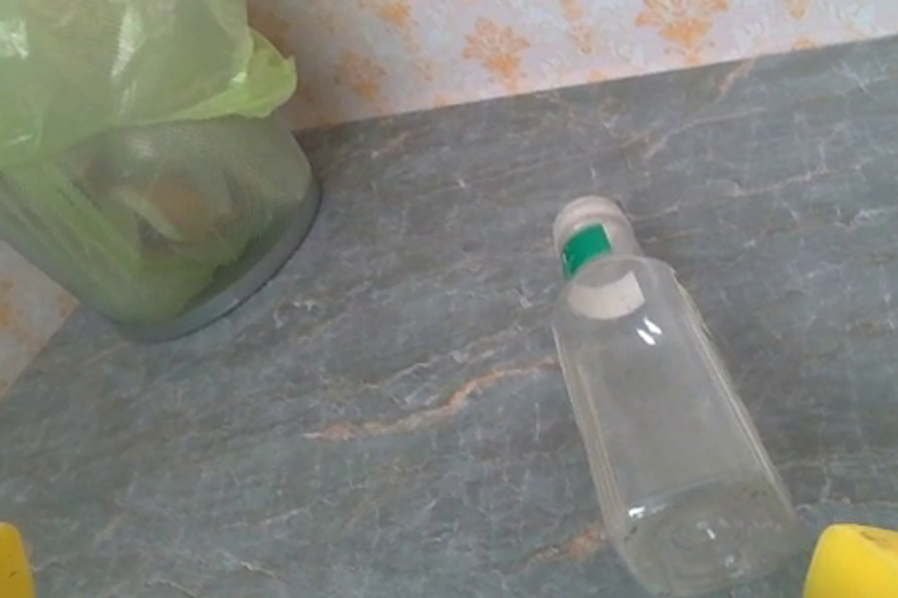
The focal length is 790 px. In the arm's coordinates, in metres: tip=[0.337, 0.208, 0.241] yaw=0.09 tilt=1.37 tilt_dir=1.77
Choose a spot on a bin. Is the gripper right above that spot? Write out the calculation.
Bin: pixel (89, 93)
Going straight down, the gripper lands: below the image
Gap right in the image ≈ -0.226 m
Gap up in the image ≈ 0.367 m
Image right, in the arm's axes = (cos(yaw), sin(yaw)) = (cos(0.09), sin(0.09)) = (0.996, 0.090)
Image up, in the arm's axes = (-sin(yaw), cos(yaw)) = (-0.090, 0.996)
Move = gap right · image right + gap up · image up = -0.226 · (0.996, 0.090) + 0.367 · (-0.090, 0.996) = (-0.258, 0.345) m
Target = tip + move = (0.337, 0.208) + (-0.258, 0.345) = (0.079, 0.553) m
Length of the move = √((-0.258)² + 0.345²) = 0.431 m
Lined up (within 0.02 m)? 0.431 ≥ 0.02, so no
